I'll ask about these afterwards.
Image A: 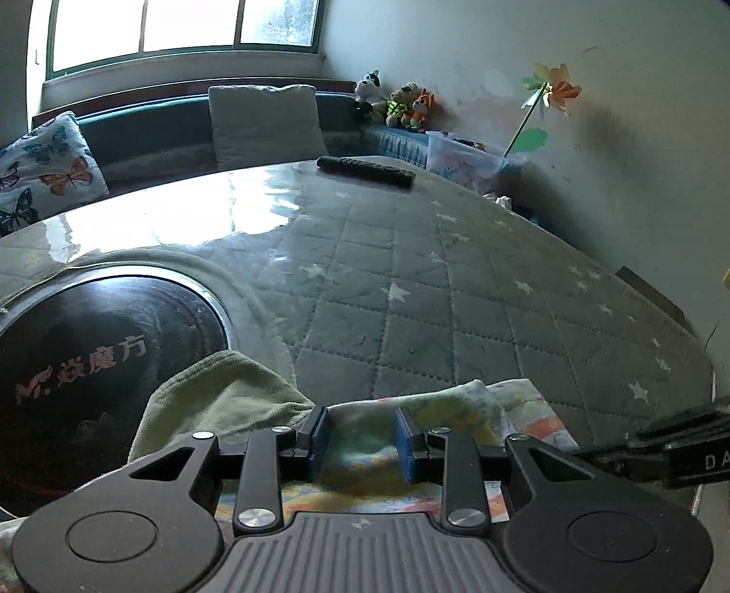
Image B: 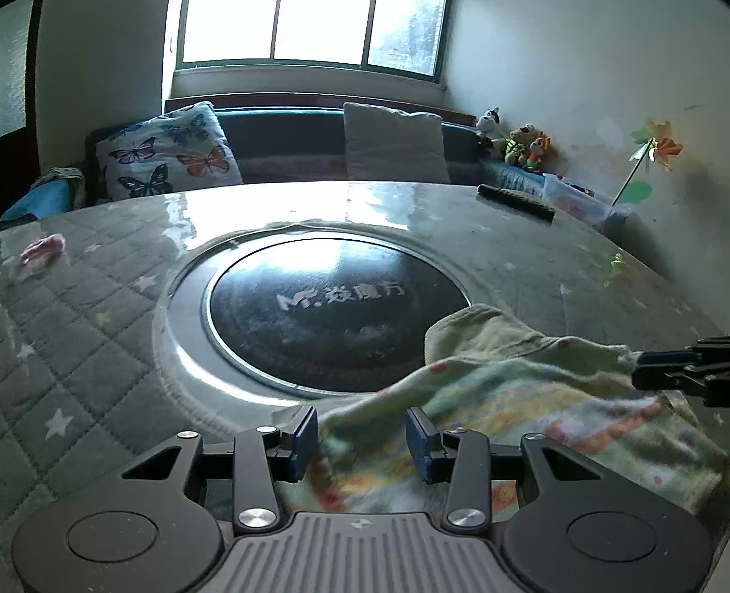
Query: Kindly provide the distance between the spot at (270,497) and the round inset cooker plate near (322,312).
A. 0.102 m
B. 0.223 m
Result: B
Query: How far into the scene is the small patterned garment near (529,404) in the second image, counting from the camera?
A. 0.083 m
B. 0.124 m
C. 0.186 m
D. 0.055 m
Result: C
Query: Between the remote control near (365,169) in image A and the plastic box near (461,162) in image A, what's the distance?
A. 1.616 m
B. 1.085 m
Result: B
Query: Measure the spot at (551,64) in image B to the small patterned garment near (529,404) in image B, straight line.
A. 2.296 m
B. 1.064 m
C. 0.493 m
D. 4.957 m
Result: A
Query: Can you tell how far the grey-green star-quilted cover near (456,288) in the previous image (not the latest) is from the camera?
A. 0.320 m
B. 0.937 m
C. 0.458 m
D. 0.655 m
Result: A
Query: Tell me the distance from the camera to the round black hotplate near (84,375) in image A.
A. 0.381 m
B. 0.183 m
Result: B
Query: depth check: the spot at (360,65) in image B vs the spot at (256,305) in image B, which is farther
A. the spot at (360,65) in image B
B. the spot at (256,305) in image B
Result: A
